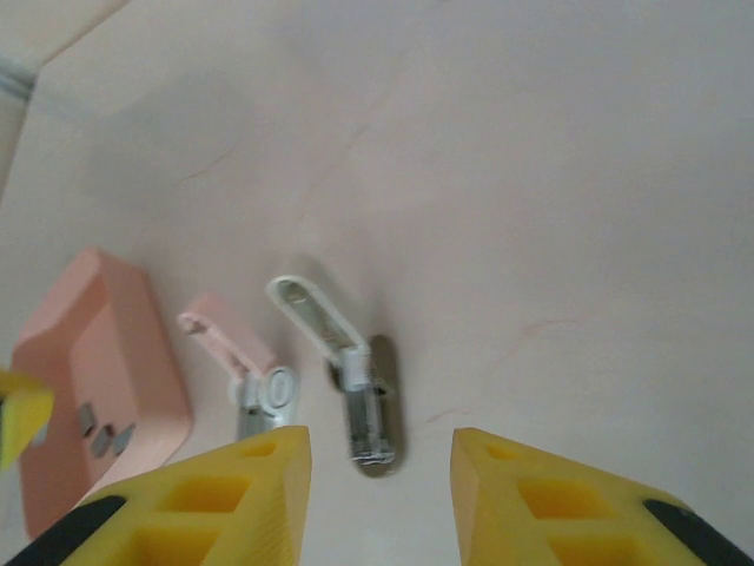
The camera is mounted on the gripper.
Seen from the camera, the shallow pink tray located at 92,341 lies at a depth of 0.395 m.
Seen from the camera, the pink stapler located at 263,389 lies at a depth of 0.244 m.
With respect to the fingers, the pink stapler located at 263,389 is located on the left.
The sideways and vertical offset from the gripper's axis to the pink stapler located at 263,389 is 0.061 m left and 0.088 m down.
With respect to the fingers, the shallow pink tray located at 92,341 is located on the left.
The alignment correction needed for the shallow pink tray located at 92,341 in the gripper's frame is 0.247 m left and 0.150 m down.
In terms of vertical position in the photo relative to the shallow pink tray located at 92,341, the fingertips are further down.
